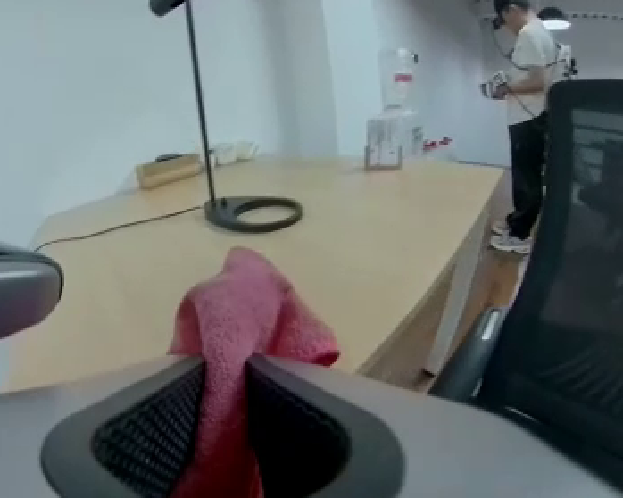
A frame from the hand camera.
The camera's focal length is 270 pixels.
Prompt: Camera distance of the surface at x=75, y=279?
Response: roughly 0.327 metres

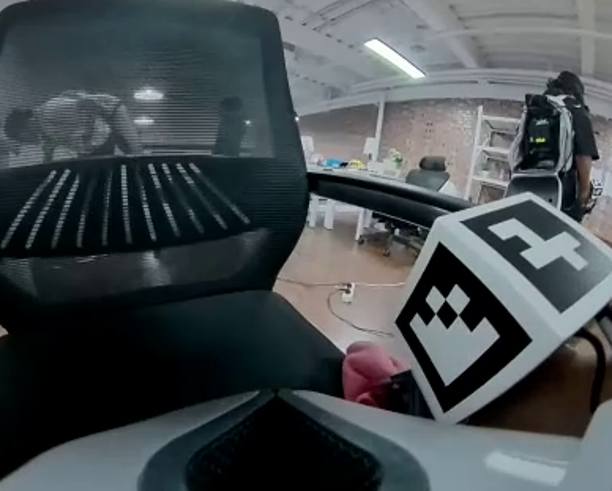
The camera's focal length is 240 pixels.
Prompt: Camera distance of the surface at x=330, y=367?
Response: roughly 0.267 metres

